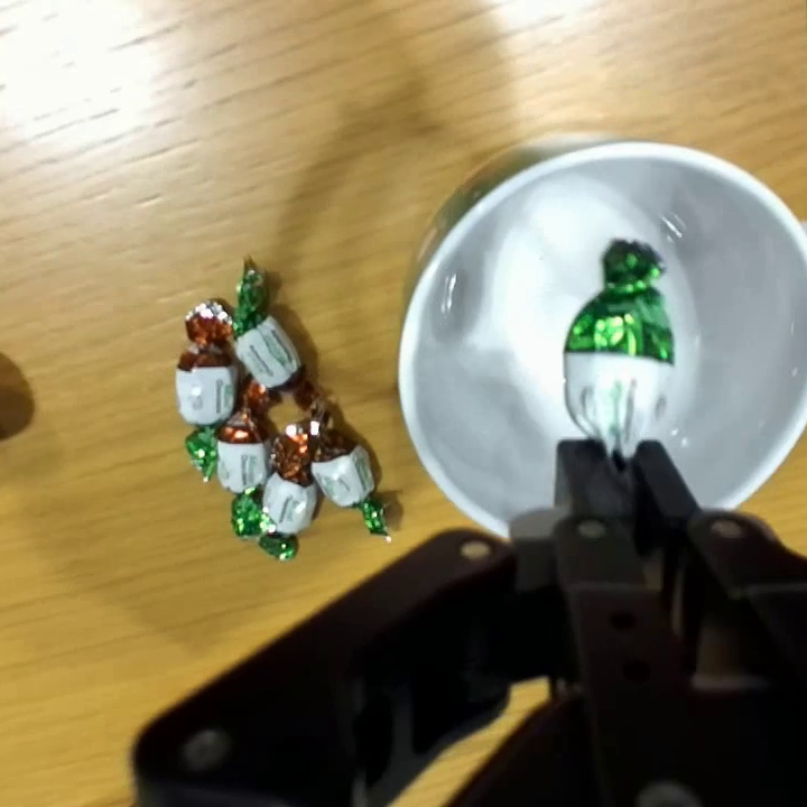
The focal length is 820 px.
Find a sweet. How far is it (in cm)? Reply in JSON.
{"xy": [622, 341], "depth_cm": 17.5}
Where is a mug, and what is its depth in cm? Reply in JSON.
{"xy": [476, 370], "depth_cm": 27.1}
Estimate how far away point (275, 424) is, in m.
0.310
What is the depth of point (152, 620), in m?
0.340
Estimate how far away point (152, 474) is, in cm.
31.5
